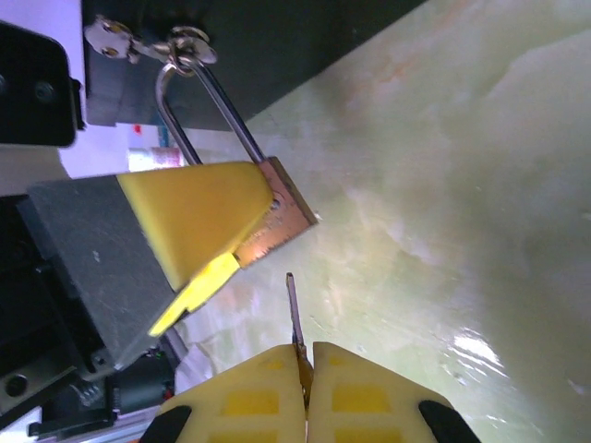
How far away does the padlock seen at (288, 210) sit from the point where this was shot (centimeters)? No need to be exact.
11 cm
Find the distance between the spot at pixel (355, 283) and the camera. Report lengths in centimeters. No need to be exact.
14 cm
Can you estimate how far the spot at pixel (420, 166) is from the padlock seen at (288, 210) (centimeters)? No need to be exact.
4 cm
I want to know how far the spot at pixel (247, 380) is from the camera. Report lengths in centimeters. No need to be exact.
7 cm
Which is nearer in depth, the spot at pixel (247, 17) or the spot at pixel (355, 65)?
The spot at pixel (247, 17)
